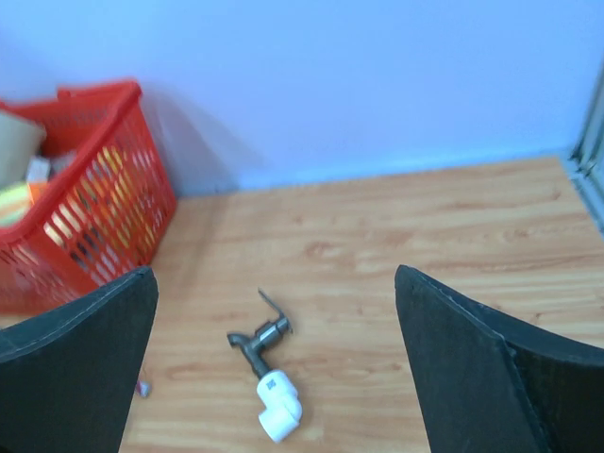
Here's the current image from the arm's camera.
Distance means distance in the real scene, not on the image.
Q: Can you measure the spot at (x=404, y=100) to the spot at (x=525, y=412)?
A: approx. 60.4 cm
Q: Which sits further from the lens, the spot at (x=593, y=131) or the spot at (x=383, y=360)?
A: the spot at (x=593, y=131)
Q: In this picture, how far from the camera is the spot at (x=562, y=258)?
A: approx. 51.9 cm
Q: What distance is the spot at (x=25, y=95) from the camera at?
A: approx. 66.3 cm
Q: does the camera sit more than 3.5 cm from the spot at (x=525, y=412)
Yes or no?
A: yes
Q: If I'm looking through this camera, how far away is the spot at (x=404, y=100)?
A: approx. 62.2 cm
